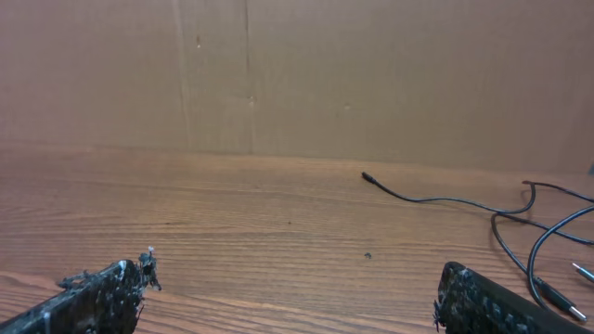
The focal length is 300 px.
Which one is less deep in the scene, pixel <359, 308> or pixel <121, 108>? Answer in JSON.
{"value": "pixel <359, 308>"}

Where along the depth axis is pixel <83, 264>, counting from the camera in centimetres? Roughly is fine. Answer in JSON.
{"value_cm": 35}

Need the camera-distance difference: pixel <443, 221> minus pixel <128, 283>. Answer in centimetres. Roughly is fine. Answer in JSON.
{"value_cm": 35}

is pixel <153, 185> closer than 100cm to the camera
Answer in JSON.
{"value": true}

